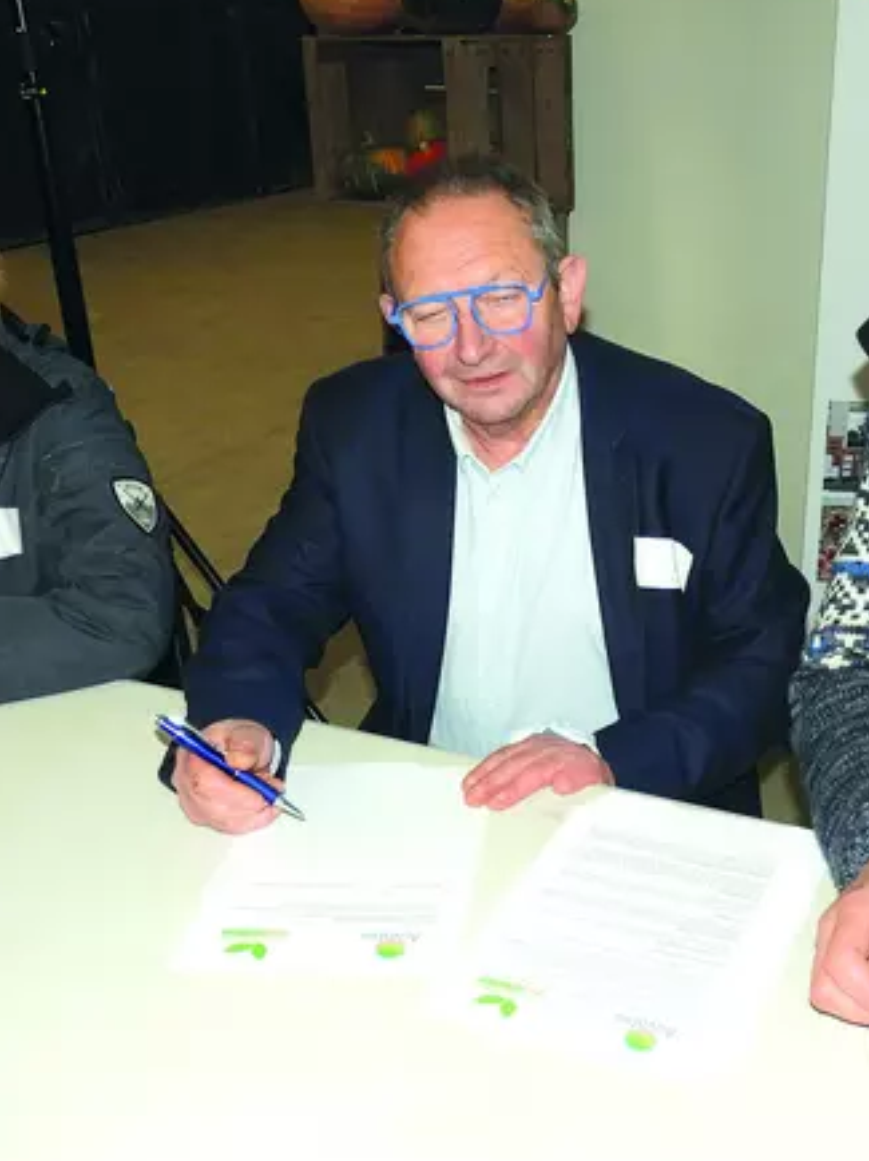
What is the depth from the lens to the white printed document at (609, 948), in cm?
111.7
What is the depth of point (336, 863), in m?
1.21
